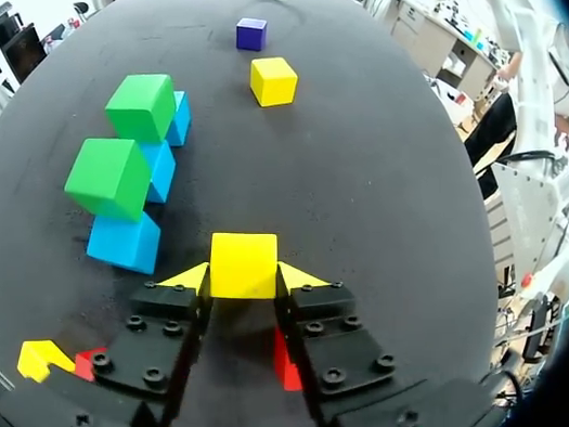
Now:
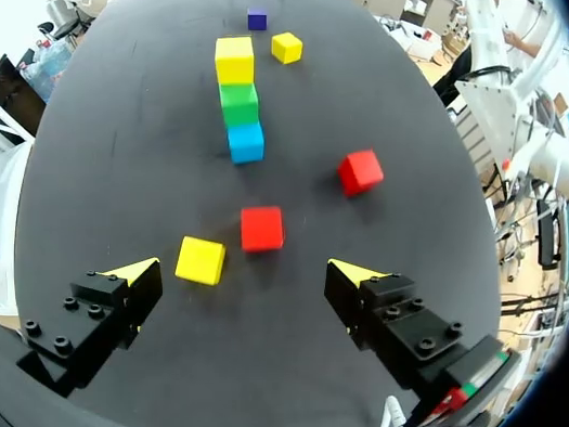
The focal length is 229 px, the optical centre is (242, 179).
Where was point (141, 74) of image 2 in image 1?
[84, 88]
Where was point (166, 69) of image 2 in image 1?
[107, 88]
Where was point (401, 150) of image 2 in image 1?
[407, 293]
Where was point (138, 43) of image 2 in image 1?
[107, 47]
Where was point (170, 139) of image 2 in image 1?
[62, 194]
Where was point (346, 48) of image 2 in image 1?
[369, 97]
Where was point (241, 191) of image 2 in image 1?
[109, 310]
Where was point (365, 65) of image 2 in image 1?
[392, 130]
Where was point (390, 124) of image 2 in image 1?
[406, 243]
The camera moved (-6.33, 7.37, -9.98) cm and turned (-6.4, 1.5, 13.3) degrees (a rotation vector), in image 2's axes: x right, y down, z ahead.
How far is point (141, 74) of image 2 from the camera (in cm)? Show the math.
In image 1: (84, 88)
Lens distortion: too large to triangulate
Estimated depth ≈ 28.8 cm
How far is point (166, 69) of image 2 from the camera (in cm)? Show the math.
In image 1: (107, 88)
Lens distortion: too large to triangulate
Estimated depth ≈ 28.7 cm
